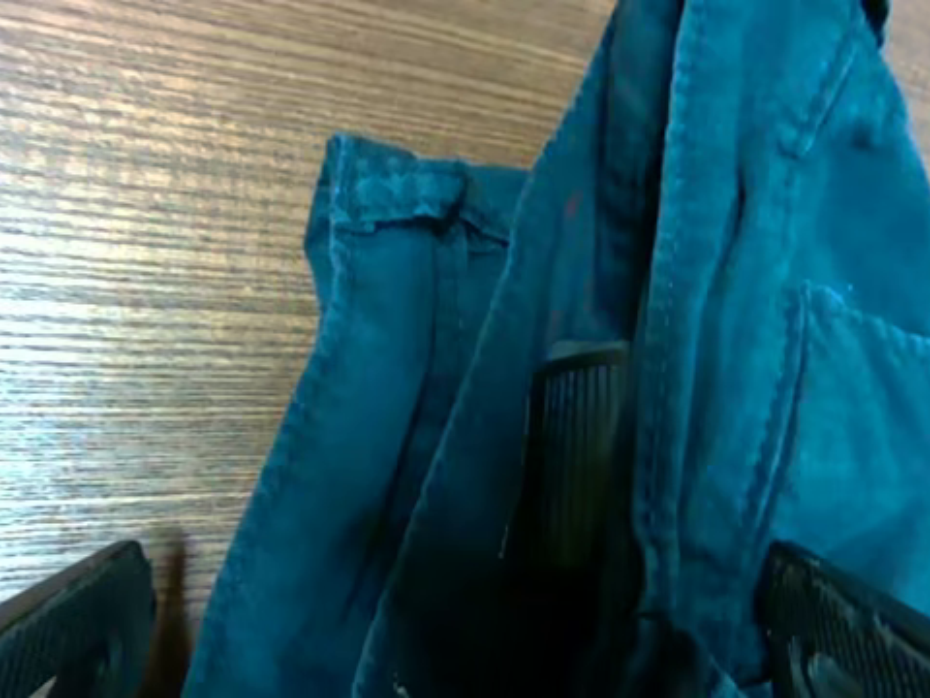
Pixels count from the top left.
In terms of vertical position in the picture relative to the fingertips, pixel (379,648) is further down.
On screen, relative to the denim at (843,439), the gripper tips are lower.
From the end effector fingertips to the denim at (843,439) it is 12.6 cm.
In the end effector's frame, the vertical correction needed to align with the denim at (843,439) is 2.2 cm down.
